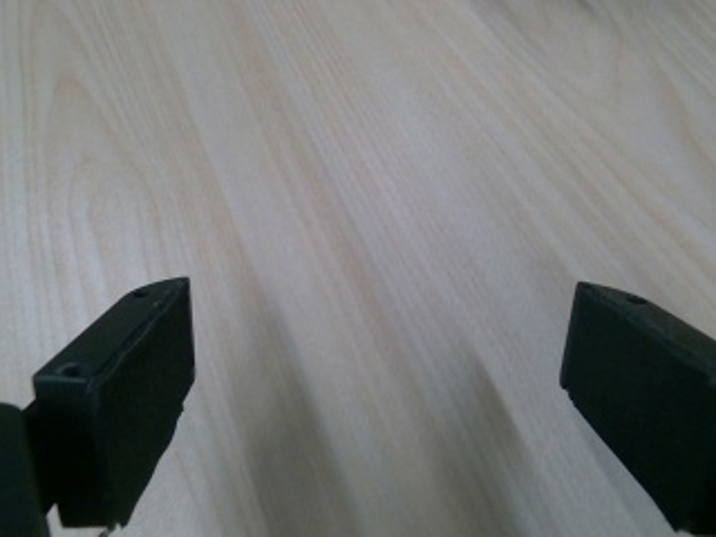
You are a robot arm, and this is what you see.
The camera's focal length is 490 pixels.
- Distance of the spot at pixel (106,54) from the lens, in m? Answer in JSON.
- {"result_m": 0.17}
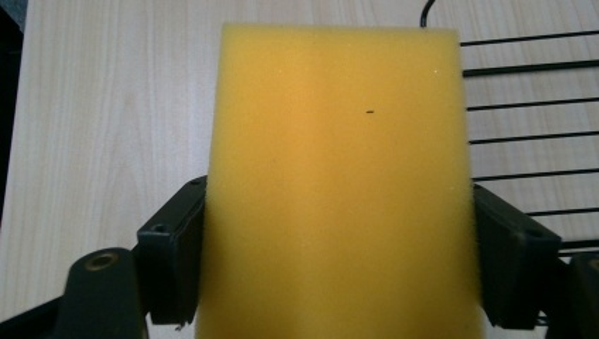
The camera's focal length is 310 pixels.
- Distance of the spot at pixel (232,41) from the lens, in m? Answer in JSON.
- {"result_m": 0.08}
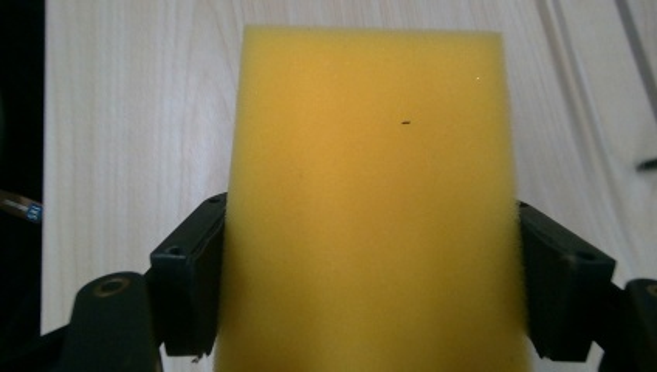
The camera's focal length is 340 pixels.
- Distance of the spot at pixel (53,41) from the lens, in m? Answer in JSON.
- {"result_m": 0.15}
